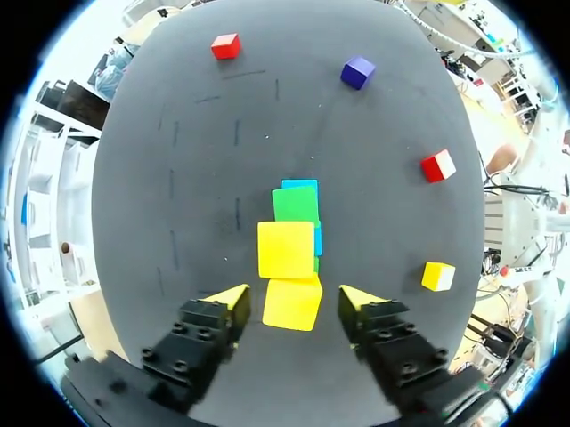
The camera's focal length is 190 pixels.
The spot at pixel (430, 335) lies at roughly 7.4 in from the camera.
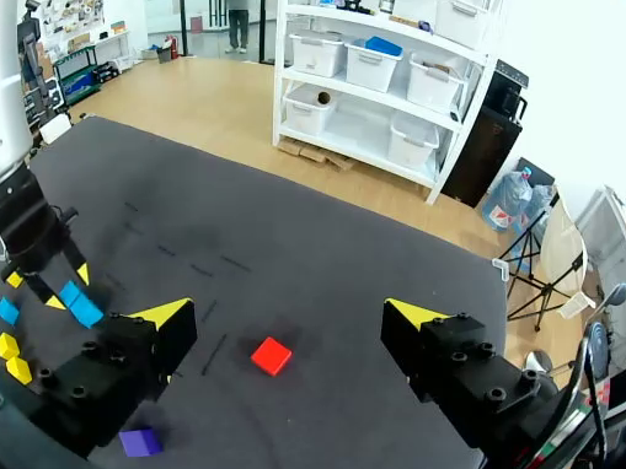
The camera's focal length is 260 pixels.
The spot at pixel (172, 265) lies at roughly 12.4 in from the camera.
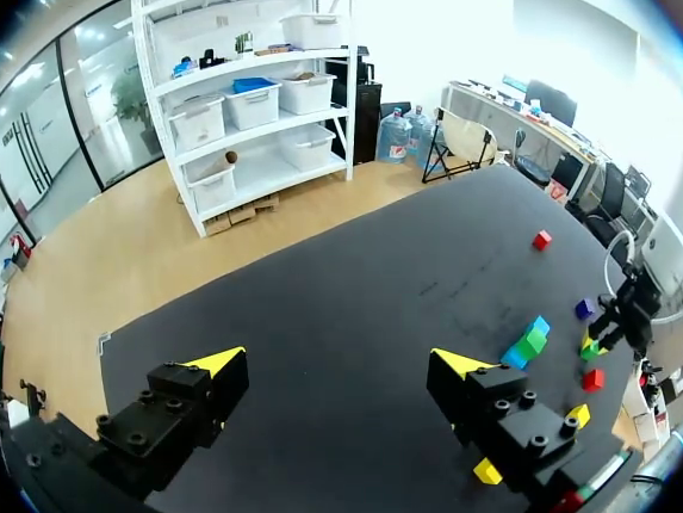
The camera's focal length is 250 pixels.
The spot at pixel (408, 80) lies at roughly 72.9 in from the camera.
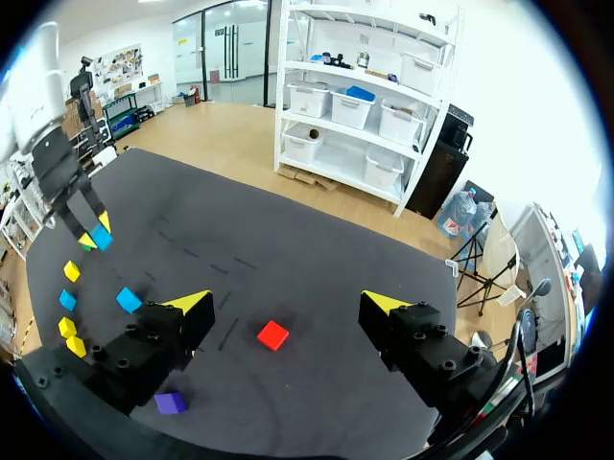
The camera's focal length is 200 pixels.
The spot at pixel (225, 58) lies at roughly 100.8 in from the camera.
